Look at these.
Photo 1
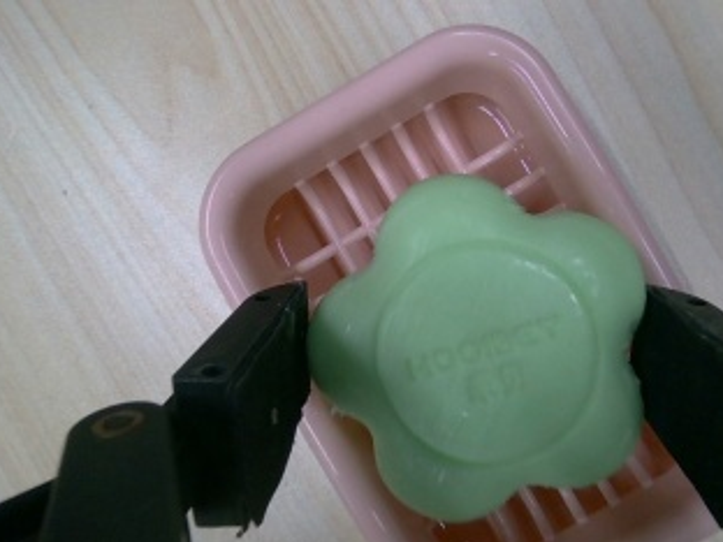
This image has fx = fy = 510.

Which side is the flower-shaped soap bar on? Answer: right
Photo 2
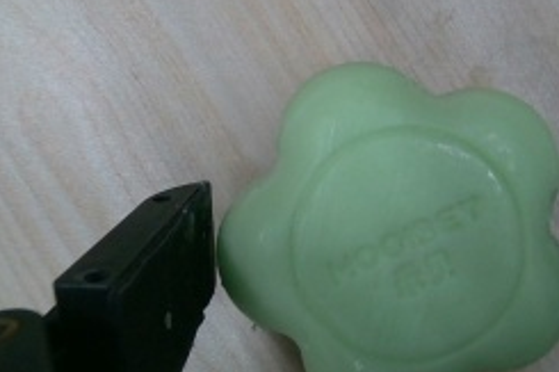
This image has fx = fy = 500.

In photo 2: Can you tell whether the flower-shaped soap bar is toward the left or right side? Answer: right
